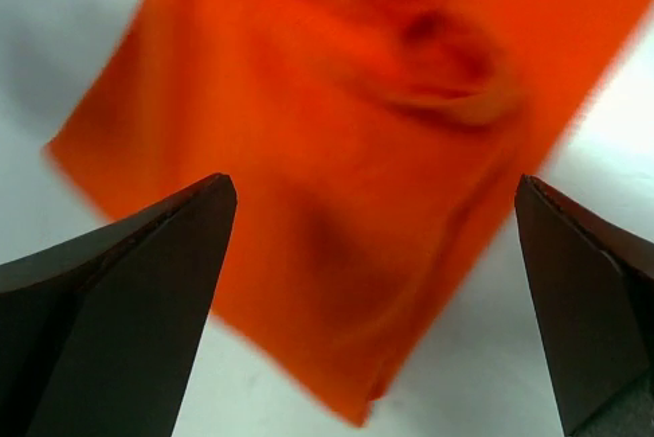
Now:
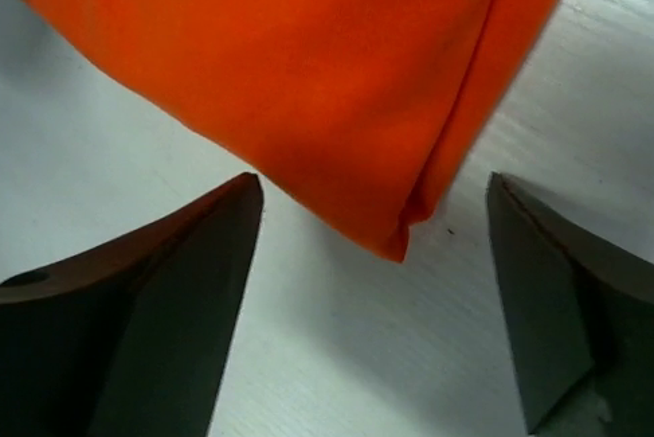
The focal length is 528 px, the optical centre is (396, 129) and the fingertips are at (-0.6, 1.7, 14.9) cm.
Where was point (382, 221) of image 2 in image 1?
[353, 401]
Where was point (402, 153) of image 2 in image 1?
[372, 354]
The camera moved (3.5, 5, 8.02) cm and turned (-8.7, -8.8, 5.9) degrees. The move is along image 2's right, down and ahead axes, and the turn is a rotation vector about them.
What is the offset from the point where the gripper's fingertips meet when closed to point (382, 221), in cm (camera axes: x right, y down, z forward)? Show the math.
Match in image 1: (353, 401)
Lens distortion: small
Corrected for the turn = (353, 401) rotated by (8.7, 8.8, -5.9) degrees = (457, 306)
Shift in y = 306 - 221 = 85 px
Pixels from centre = 306 - 129 = 177 px
Depth = (focal length * move down - pixels from centre * move ahead) / shift = (528 * 5 - 177 * 8.02) / 85 = (2640 - 1419.54) / 85 = 1220.46 / 85 = 14.4 cm
Right of the camera = (x - centre x) * depth / focal length = (382 - 396) * 14.4 / 528 = -0.4 cm
Down from the camera = (y - centre y) * depth / focal length = (221 - 129) * 14.4 / 528 = 2.5 cm
From the fingertips = (right, down, depth) - fingertips = (-0.4, 2.5, 14.4) - (-0.6, 1.7, 14.9) = (0.2, 0.8, -0.5) cm
Would closing now pinch that exact spot? yes
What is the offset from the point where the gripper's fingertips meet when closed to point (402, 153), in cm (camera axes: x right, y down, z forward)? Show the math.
Match in image 1: (372, 354)
Lens distortion: small
Corrected for the turn = (372, 354) rotated by (8.7, 8.8, -5.9) degrees = (471, 263)
Shift in y = 263 - 153 = 110 px
Pixels from centre = 263 - 129 = 134 px
Depth = (focal length * move down - pixels from centre * move ahead) / shift = (528 * 5 - 134 * 8.02) / 110 = (2640 - 1074.68) / 110 = 1565.32 / 110 = 14.2 cm
Right of the camera = (x - centre x) * depth / focal length = (402 - 396) * 14.2 / 528 = 0.2 cm
Down from the camera = (y - centre y) * depth / focal length = (153 - 129) * 14.2 / 528 = 0.6 cm
From the fingertips = (right, down, depth) - fingertips = (0.2, 0.6, 14.2) - (-0.6, 1.7, 14.9) = (0.8, -1.1, -0.7) cm
Would closing now pinch that exact spot? maybe
